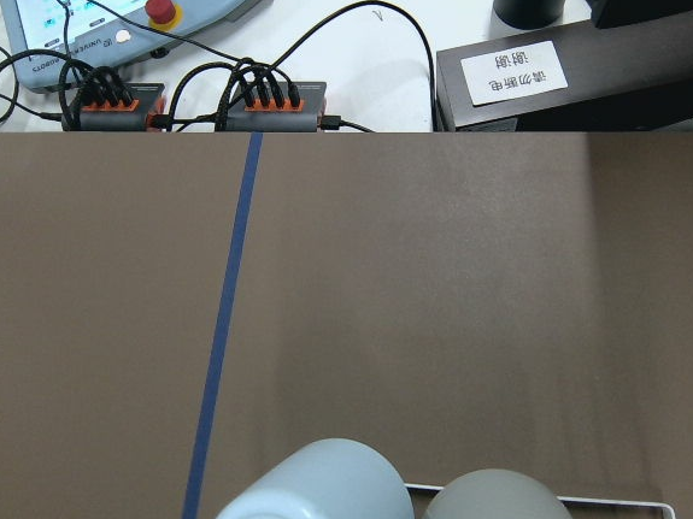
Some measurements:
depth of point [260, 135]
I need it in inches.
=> 17.5 in
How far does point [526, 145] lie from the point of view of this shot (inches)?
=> 16.0 in
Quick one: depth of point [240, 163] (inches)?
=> 17.3 in
